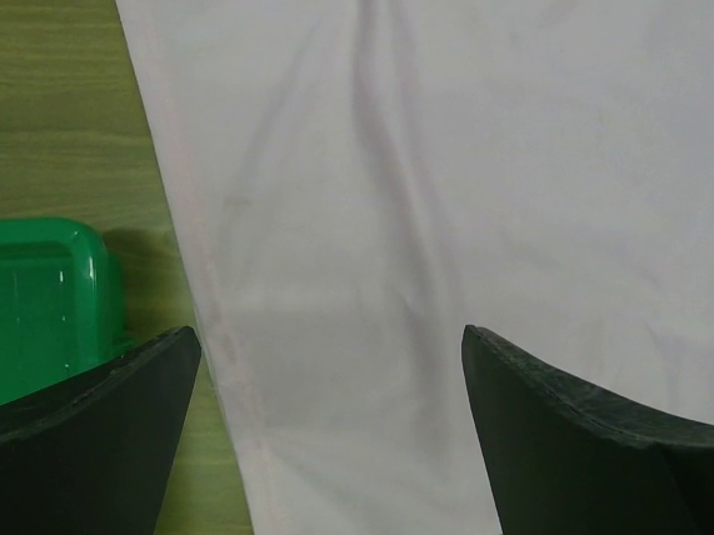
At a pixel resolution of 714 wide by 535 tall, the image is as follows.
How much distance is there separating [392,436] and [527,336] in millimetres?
100

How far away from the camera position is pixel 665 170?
11.67 inches

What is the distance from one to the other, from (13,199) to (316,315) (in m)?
0.184

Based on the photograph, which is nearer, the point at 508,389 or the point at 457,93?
the point at 508,389

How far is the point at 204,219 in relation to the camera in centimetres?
27.8

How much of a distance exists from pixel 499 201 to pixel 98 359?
0.228 meters

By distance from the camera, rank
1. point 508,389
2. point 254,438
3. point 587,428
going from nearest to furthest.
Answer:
point 587,428
point 508,389
point 254,438

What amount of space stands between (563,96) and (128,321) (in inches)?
11.25

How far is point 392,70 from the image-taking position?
0.937ft

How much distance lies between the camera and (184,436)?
0.912 ft

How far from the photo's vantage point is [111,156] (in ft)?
0.904

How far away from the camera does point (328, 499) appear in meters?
0.282

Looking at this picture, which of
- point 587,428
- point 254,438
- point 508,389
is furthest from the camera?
point 254,438

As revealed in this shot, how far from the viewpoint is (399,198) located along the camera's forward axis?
0.940 feet

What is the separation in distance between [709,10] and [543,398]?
1.065 ft

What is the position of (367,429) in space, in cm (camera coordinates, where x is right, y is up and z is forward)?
(0.6, -9.5, 28.4)

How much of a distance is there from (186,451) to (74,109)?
206 millimetres

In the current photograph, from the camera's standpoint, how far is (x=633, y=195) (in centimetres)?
29.5

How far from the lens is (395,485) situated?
28.5 centimetres

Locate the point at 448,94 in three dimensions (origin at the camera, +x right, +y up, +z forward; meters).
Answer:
(0.053, 0.101, 0.288)

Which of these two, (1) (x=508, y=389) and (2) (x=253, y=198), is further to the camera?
(2) (x=253, y=198)

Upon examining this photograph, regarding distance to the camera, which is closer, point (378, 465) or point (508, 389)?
point (508, 389)

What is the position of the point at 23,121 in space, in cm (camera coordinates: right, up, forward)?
(-18.8, 8.2, 27.2)
